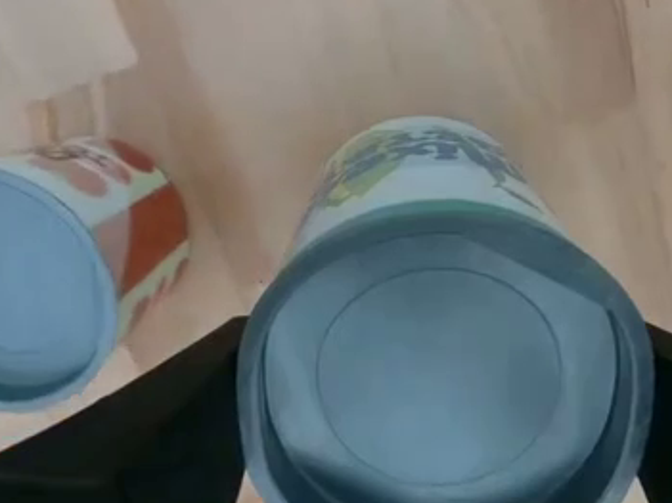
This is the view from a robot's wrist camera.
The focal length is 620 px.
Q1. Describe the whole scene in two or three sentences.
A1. Two cylindrical containers with blue-grey round ends and printed sides are seen from above on a light wood-toned surface. The larger-looking one is between the black fingers of a gripper, while the other lies to the left, partly cut off by the edge of the picture.

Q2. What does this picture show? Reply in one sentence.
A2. It shows a gripper's dark fingers on either side of a printed cylindrical container with a blue-grey end, with a similar container to the left on a pale wood-like surface.

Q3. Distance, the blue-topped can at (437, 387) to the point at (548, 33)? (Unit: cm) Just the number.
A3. 12.5

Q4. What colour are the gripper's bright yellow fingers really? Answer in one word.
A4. Black

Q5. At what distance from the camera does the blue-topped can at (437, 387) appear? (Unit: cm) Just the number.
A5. 9.6

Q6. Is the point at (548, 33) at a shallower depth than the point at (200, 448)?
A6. No.

